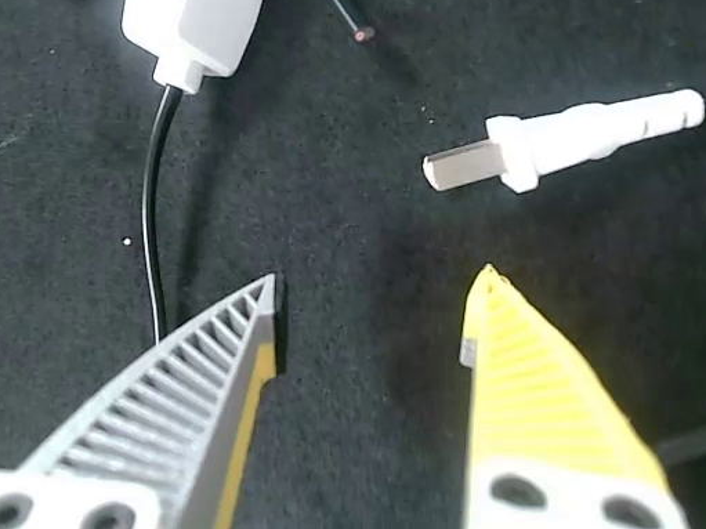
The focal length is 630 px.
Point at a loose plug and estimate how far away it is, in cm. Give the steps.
Location: (561, 140)
Edge pixels: (422, 167), (693, 127)
Span in the image = √((693 - 422)² + (167 - 127)²) = 274 px
Actual span ≈ 5.6 cm
Distance = focal length · actual span / span in the image = 630 · 5.6 / 274 = 12.9 cm
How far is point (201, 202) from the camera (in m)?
0.169
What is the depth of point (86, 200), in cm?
18.3
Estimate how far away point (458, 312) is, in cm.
14.2
